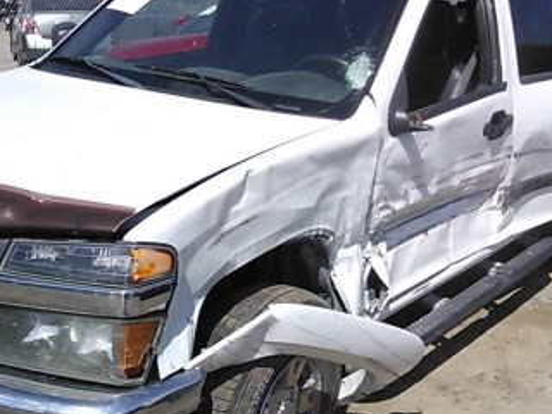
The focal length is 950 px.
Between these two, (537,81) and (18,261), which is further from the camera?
(537,81)

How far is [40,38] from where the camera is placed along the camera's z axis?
50.1 feet

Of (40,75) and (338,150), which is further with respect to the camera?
(40,75)

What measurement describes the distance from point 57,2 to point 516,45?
42.3ft

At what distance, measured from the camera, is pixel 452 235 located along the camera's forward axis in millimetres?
4345

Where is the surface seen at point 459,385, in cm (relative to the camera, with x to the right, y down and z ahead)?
(89, 87, 460)

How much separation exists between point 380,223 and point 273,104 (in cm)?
62

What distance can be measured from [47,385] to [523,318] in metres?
3.52

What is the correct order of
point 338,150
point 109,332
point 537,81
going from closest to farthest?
1. point 109,332
2. point 338,150
3. point 537,81

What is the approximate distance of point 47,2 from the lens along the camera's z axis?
16280 millimetres

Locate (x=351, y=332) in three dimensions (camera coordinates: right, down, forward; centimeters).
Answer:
(26, 44, 330)

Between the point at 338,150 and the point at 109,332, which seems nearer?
the point at 109,332

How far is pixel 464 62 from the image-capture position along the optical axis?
4.51m

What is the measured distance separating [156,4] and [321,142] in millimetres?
1681

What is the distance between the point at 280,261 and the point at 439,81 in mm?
1374

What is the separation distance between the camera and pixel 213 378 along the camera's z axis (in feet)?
9.87

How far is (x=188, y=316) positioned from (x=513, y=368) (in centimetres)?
254

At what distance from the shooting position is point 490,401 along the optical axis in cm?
446

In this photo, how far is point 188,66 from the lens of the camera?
4.01 m

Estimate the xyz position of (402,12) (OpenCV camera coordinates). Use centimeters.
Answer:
(51, -78, 395)

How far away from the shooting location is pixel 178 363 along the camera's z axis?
2812 millimetres

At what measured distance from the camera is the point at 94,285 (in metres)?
2.63

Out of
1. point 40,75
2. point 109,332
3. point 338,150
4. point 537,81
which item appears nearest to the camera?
point 109,332
